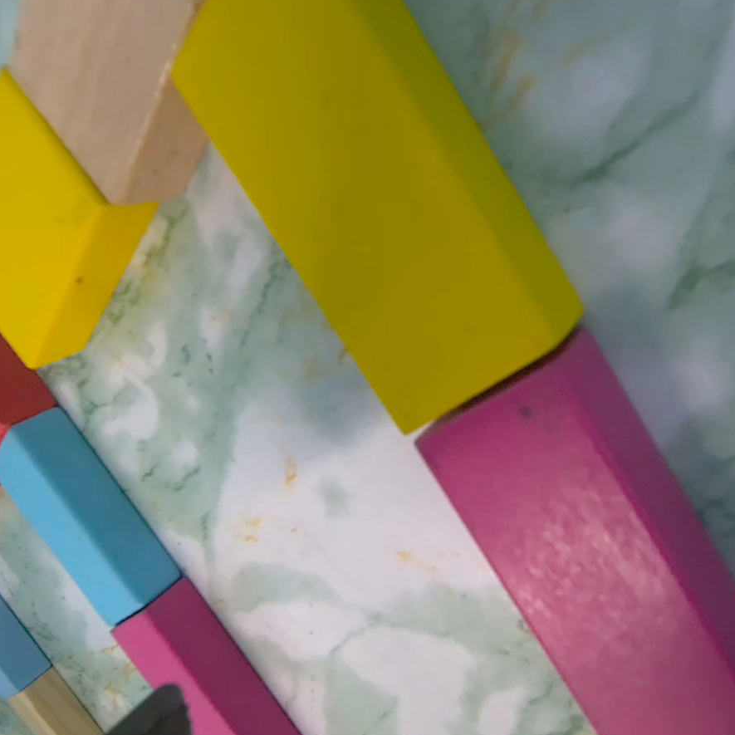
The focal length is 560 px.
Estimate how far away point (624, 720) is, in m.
0.087
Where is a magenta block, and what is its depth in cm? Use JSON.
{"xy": [606, 548], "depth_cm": 7.7}
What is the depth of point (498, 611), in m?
0.112
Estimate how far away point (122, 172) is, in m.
0.093
